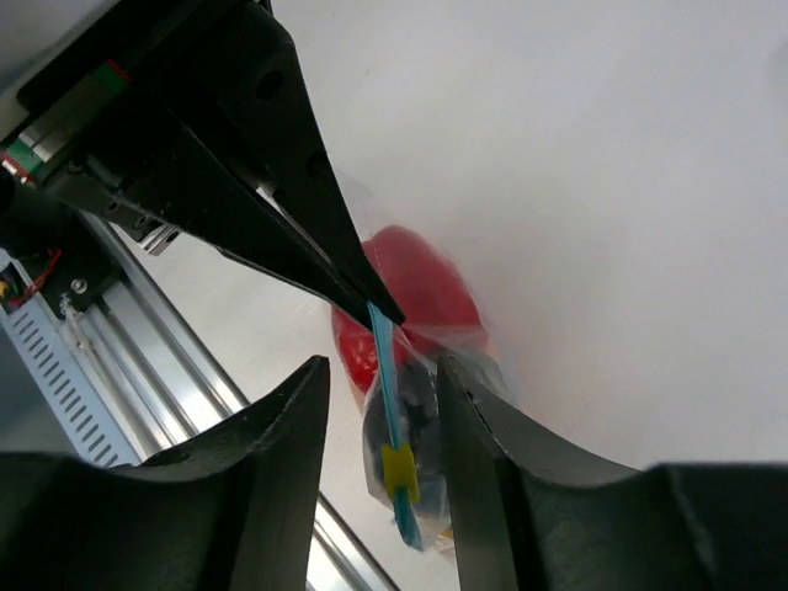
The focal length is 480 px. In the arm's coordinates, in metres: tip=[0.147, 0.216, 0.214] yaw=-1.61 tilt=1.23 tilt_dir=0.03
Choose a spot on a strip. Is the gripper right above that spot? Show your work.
Strip: pixel (385, 369)
Spot straight below the gripper: (394, 377)
Offset right in the picture ≈ -0.002 m
Offset up in the picture ≈ 0.002 m
Picture right, in the arm's axes = (cos(yaw), sin(yaw)) = (cos(-1.61), sin(-1.61)) = (-0.039, -0.999)
Picture up, in the arm's axes = (-sin(yaw), cos(yaw)) = (0.999, -0.039)
Move = offset right · picture right + offset up · picture up = -0.002 · (-0.039, -0.999) + 0.002 · (0.999, -0.039) = (0.002, 0.002) m
Target = tip + move = (0.147, 0.216) + (0.002, 0.002) = (0.149, 0.218) m
Distance to move = √(0.002² + 0.002²) = 0.003 m
Lined up (within 0.02 m)? 0.003 < 0.02, so yes
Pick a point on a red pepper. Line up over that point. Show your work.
Red pepper: pixel (419, 291)
Spot straight below the gripper: (394, 377)
Offset right in the picture ≈ 0.005 m
Offset up in the picture ≈ 0.044 m
Picture right, in the arm's axes = (cos(yaw), sin(yaw)) = (cos(-1.61), sin(-1.61)) = (-0.039, -0.999)
Picture up, in the arm's axes = (-sin(yaw), cos(yaw)) = (0.999, -0.039)
Move = offset right · picture right + offset up · picture up = 0.005 · (-0.039, -0.999) + 0.044 · (0.999, -0.039) = (0.044, -0.007) m
Target = tip + move = (0.147, 0.216) + (0.044, -0.007) = (0.191, 0.209) m
Distance to move = √(0.044² + (-0.007)²) = 0.045 m
Lined up already (within 0.02 m)? 0.045 ≥ 0.02, so no
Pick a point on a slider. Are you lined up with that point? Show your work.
Slider: pixel (399, 469)
Spot straight below the gripper: (394, 377)
Offset right in the picture ≈ 0.002 m
Offset up in the picture ≈ -0.031 m
Picture right, in the arm's axes = (cos(yaw), sin(yaw)) = (cos(-1.61), sin(-1.61)) = (-0.039, -0.999)
Picture up, in the arm's axes = (-sin(yaw), cos(yaw)) = (0.999, -0.039)
Move = offset right · picture right + offset up · picture up = 0.002 · (-0.039, -0.999) + (-0.031) · (0.999, -0.039) = (-0.031, -0.001) m
Target = tip + move = (0.147, 0.216) + (-0.031, -0.001) = (0.116, 0.215) m
Distance to move = √((-0.031)² + (-0.001)²) = 0.031 m
Lined up (within 0.02 m)? 0.031 ≥ 0.02, so no
